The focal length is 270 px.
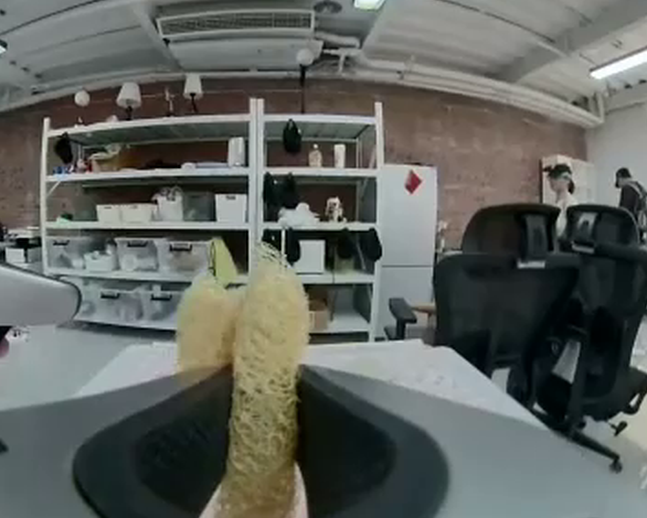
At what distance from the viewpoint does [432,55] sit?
2.475m

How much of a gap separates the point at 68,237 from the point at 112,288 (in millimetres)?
618

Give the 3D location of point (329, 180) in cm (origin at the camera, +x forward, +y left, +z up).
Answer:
(244.8, -7.0, 70.8)

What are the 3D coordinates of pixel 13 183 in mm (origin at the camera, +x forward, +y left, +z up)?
(1976, 3720, 845)

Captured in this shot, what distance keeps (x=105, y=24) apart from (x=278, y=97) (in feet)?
5.799

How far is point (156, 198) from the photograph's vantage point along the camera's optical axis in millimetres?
2018

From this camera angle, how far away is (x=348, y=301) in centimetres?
268.3

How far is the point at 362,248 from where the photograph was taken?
2.164 m

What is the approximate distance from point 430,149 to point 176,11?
2720mm

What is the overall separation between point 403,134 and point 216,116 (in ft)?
6.155

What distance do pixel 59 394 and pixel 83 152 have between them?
219.9 cm

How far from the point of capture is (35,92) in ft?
6.100

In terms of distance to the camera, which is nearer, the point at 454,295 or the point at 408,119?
the point at 454,295

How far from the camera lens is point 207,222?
6.444ft

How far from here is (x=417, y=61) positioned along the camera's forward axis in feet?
8.469

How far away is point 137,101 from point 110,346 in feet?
6.919

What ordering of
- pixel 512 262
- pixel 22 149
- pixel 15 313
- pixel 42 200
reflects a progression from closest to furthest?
pixel 15 313
pixel 512 262
pixel 42 200
pixel 22 149

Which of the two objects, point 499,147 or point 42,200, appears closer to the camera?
point 42,200

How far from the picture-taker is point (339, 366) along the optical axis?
584 mm

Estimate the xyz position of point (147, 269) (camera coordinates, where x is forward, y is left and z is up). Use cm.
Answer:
(193.2, 140.8, -11.4)

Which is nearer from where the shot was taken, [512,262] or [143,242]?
[512,262]

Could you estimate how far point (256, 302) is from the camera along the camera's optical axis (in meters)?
0.103

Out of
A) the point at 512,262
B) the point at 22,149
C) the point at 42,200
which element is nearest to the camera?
the point at 512,262
